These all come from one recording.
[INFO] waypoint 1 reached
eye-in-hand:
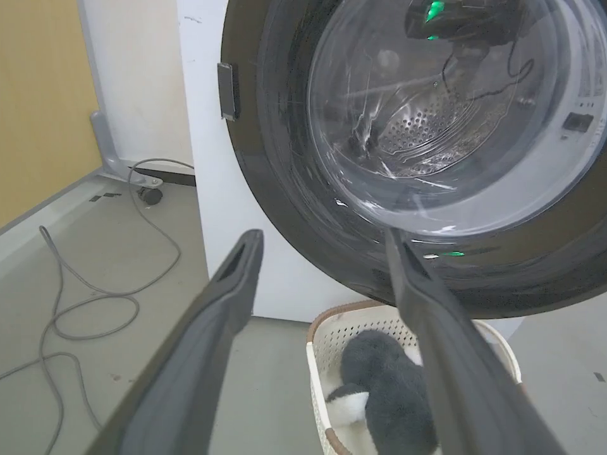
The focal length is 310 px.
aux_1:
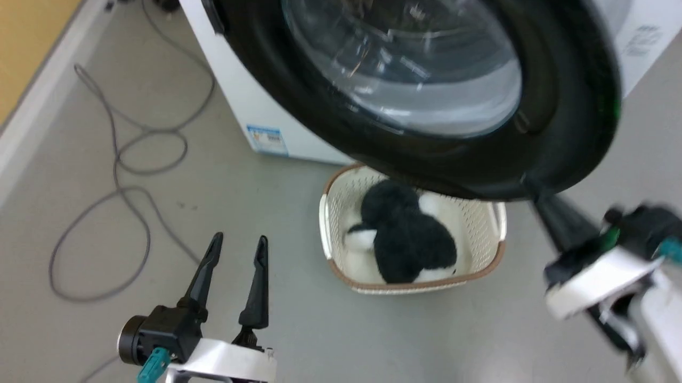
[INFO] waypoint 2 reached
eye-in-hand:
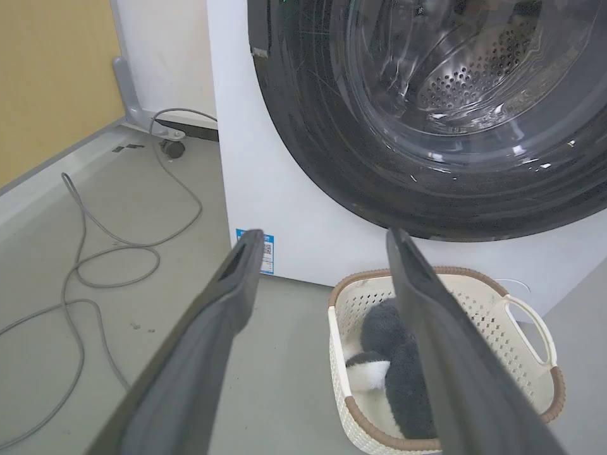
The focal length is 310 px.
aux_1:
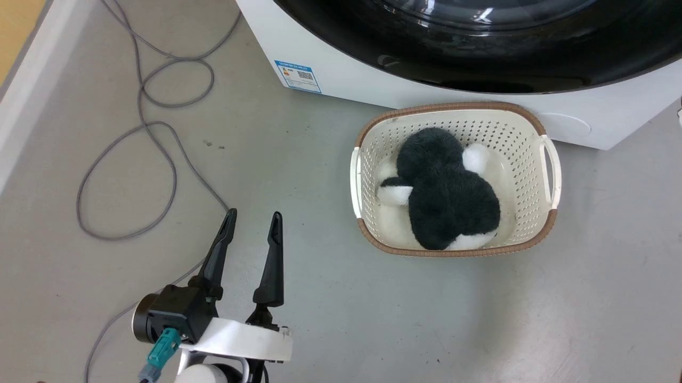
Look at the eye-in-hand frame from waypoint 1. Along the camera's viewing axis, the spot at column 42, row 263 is 798 millimetres out.
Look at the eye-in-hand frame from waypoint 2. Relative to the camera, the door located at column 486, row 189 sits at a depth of 381 millimetres.
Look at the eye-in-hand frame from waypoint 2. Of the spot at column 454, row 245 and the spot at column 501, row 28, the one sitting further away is the spot at column 454, row 245.
